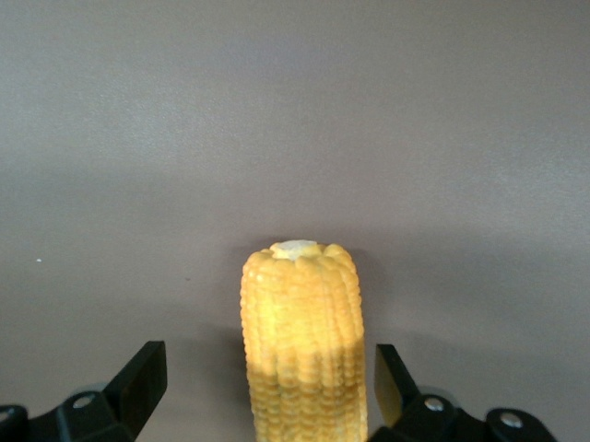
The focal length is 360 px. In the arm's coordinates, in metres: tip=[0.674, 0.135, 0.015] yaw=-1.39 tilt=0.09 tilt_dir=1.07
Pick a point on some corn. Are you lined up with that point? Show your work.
Corn: at (301, 341)
Where the gripper would land: (273, 352)
Offset right in the image ≈ 0.015 m
Offset up in the image ≈ 0.016 m
Image right, in the arm's axes = (cos(yaw), sin(yaw)) = (cos(-1.39), sin(-1.39)) = (0.180, -0.984)
Image up, in the arm's axes = (-sin(yaw), cos(yaw)) = (0.984, 0.180)
Move = offset right × image right + offset up × image up = 0.015 × (0.180, -0.984) + 0.016 × (0.984, 0.180) = (0.018, -0.012) m
Goal = tip + move = (0.674, 0.135) + (0.018, -0.012) = (0.692, 0.123) m
Distance to move = √(0.018² + (-0.012)²) = 0.022 m
Lined up (within 0.02 m)? 0.022 ≥ 0.02, so no
